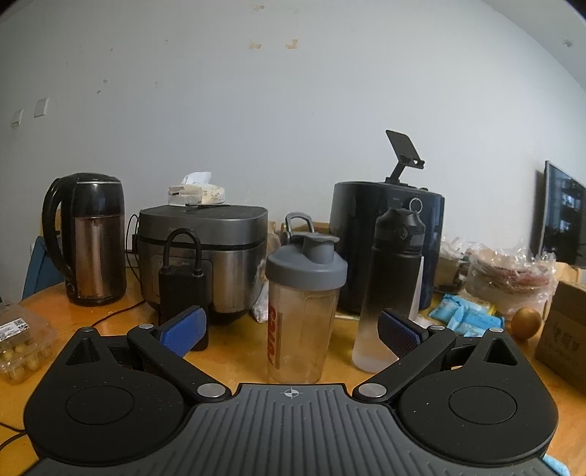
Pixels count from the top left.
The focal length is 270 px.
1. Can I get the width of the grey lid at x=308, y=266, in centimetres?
5.9
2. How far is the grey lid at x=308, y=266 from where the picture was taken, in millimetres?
280
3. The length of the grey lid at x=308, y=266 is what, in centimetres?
8.9
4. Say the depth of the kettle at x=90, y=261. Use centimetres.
44.7
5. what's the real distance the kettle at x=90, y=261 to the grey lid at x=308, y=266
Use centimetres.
45.7
